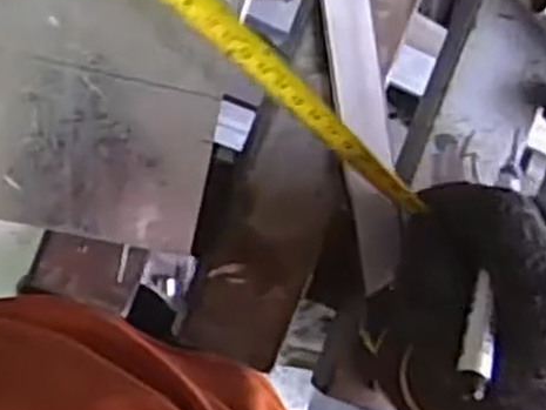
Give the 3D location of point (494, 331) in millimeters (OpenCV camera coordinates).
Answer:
(83, 48, 383)

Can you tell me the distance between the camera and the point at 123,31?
421mm

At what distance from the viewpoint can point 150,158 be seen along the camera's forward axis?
0.435 meters

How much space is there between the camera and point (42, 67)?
16.41 inches

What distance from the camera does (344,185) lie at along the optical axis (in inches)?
17.98

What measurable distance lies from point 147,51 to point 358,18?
0.332 ft

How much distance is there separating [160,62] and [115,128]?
37 millimetres

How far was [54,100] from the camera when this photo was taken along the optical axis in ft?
1.381

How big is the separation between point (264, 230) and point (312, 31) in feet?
0.321

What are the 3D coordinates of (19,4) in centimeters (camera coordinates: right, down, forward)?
(-11.6, -9.2, 40.9)

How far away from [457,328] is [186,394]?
0.215m

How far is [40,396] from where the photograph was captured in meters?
0.488

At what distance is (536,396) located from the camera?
0.373 m

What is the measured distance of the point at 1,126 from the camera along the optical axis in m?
0.416

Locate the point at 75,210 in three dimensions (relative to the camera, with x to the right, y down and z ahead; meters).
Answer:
(-0.093, 0.003, 0.429)

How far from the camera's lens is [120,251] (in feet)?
1.425
